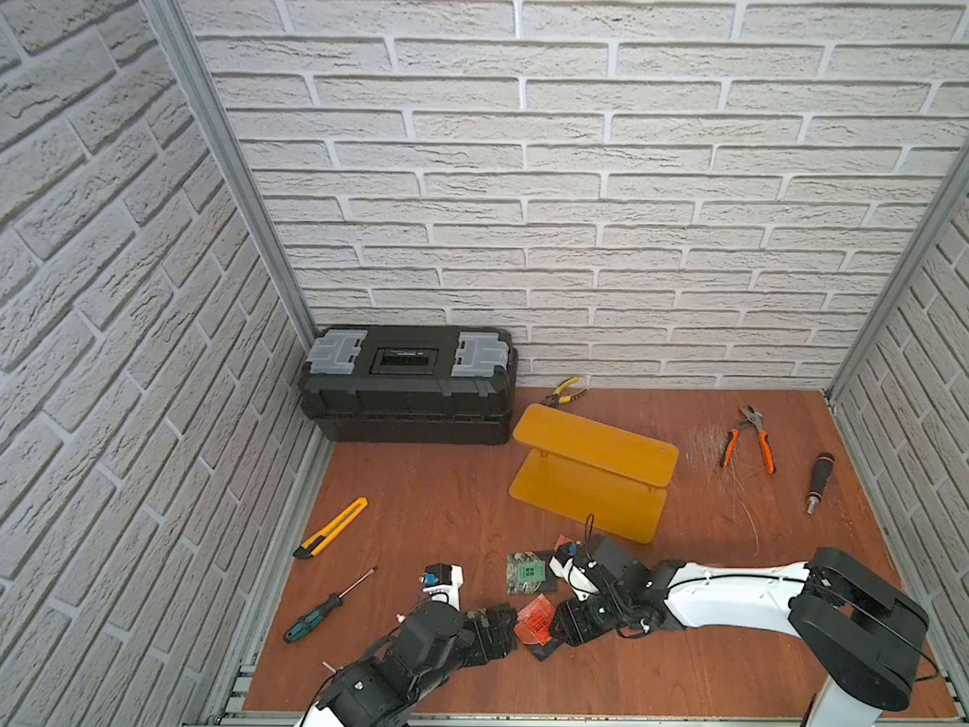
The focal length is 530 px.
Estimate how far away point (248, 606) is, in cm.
94.5
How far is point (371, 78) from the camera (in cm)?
78.2
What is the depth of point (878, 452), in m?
1.118
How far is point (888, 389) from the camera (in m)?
1.079
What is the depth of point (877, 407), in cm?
112.7
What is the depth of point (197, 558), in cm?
80.3
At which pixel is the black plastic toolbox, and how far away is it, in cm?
(380, 382), 100.7 cm
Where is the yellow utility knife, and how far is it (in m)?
(311, 546), 0.961 m
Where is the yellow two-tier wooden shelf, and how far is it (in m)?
(580, 468), 0.942 m
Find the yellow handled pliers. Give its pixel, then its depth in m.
(556, 398), 1.211 m
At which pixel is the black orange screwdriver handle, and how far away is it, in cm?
(823, 468), 107.8 cm
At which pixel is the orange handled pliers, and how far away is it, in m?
(751, 417), 1.167 m
